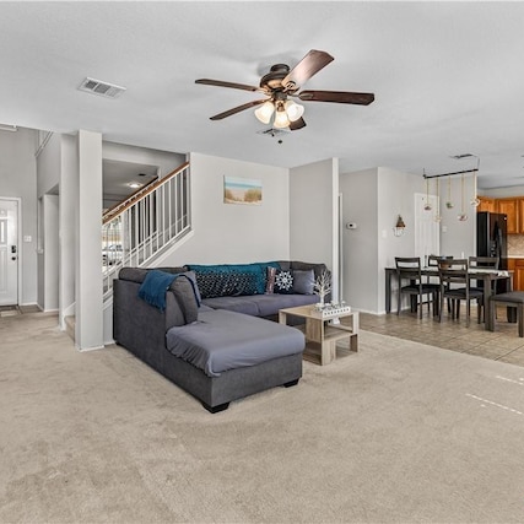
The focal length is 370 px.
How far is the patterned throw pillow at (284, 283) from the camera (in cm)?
534.8
